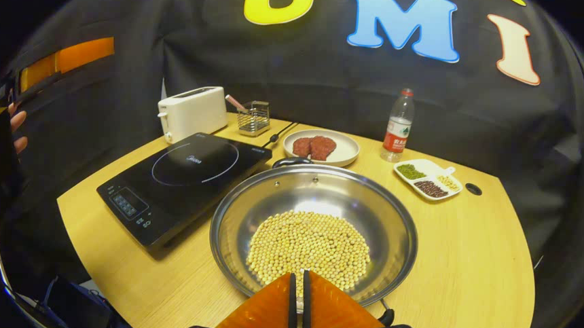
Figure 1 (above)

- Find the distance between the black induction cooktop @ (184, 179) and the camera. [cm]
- Its depth is about 36.8 cm.
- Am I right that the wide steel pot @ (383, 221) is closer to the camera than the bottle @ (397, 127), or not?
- Yes
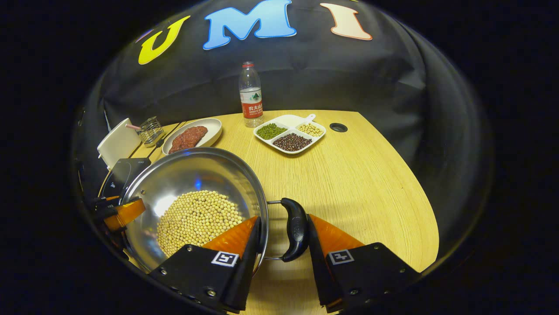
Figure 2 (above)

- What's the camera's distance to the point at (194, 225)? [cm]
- It's about 16.7 cm away.
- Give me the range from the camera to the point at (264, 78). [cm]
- Its depth is about 41.9 cm.
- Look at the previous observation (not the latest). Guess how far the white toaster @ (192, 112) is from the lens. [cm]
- Maybe 57.9 cm.
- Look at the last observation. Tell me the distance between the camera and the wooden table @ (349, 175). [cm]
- About 25.1 cm.
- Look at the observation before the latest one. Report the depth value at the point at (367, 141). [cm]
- 69.0 cm or so.
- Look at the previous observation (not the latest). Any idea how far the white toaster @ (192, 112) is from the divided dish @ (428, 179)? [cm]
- Straight line: 67.2 cm.
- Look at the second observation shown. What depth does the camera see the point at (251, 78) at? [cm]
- Maybe 31.1 cm.
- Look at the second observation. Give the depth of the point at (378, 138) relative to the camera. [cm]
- 34.2 cm or so.
